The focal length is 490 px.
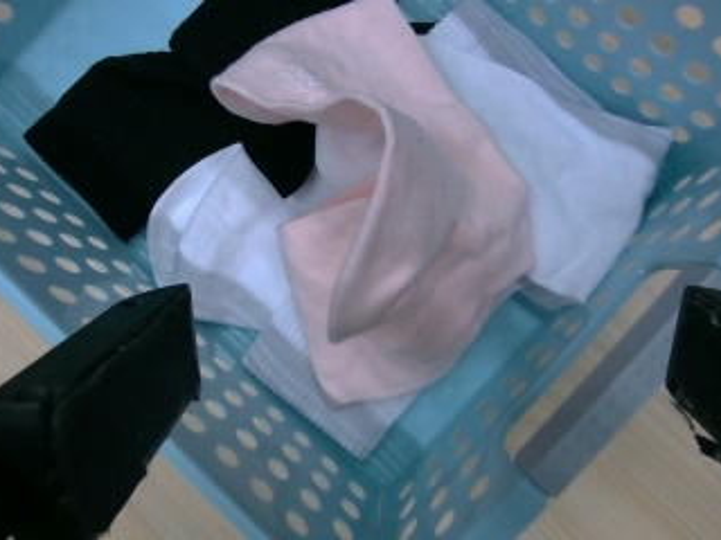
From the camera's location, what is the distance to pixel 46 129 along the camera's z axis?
0.758ft

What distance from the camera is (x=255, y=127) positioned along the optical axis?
0.21 meters

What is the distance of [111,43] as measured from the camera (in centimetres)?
24.1

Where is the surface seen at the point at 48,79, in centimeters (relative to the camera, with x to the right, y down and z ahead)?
(-15.1, -9.2, 24.4)

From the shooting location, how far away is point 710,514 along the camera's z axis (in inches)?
7.97

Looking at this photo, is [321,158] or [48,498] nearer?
[48,498]

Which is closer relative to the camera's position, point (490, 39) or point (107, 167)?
point (490, 39)

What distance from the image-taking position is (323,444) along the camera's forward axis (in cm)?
20.9

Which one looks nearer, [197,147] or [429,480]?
[429,480]

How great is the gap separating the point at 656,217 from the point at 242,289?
0.572 ft

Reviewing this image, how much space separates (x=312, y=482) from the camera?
7.01 inches

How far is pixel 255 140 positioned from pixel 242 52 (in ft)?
0.13

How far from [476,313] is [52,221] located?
0.565ft

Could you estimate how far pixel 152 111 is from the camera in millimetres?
227

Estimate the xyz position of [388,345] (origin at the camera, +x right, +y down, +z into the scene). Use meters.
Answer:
(0.011, 0.029, 0.187)

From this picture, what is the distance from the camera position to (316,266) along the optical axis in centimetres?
18.6

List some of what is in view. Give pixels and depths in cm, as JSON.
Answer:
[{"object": "white sock", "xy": [575, 169], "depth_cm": 19.1}, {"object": "light blue perforated basket", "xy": [706, 149], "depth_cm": 18.0}, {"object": "pink sock", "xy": [420, 226], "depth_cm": 14.1}, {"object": "black sock", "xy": [125, 124], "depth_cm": 22.9}]

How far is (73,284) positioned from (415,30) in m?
0.17
